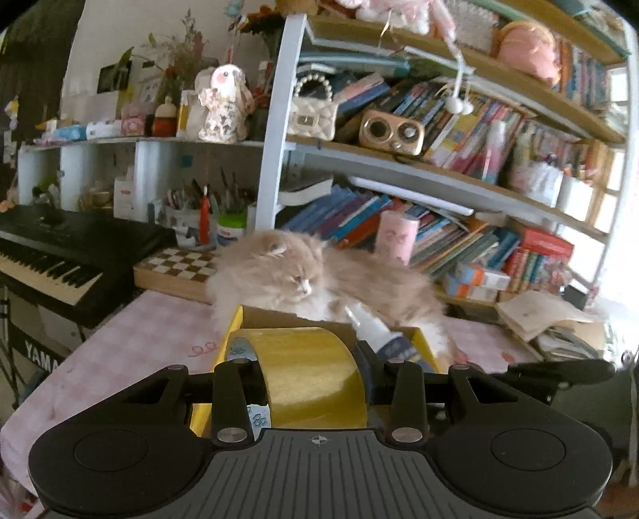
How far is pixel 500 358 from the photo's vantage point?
0.547m

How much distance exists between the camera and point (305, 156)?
2.826ft

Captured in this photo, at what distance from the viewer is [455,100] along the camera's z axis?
18.57 inches

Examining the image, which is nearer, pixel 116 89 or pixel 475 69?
pixel 475 69

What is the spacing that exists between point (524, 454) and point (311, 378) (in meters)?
0.073

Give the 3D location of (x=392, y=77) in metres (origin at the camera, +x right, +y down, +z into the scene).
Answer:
(0.167, -0.462, 0.569)

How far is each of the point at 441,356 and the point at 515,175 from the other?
1.627 feet

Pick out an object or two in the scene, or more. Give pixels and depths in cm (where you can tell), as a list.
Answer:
- pink checked cloth (132, 347): 40.2 cm
- yellow cardboard box (279, 317): 37.2 cm
- keyboard (60, 255)

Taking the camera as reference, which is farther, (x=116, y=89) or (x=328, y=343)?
(x=116, y=89)

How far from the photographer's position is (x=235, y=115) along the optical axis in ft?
1.927

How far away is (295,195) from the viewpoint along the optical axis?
0.666 metres

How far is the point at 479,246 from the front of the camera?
2.333 feet

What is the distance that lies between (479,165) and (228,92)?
1.993 ft

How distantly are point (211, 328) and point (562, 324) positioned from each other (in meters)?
0.744

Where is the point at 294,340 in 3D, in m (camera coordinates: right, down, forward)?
(-0.010, 0.025, 0.113)

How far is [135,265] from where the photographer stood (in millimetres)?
562

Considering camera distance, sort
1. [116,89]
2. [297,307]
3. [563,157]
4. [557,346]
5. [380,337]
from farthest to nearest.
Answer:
[116,89]
[563,157]
[557,346]
[297,307]
[380,337]

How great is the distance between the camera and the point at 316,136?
589 millimetres
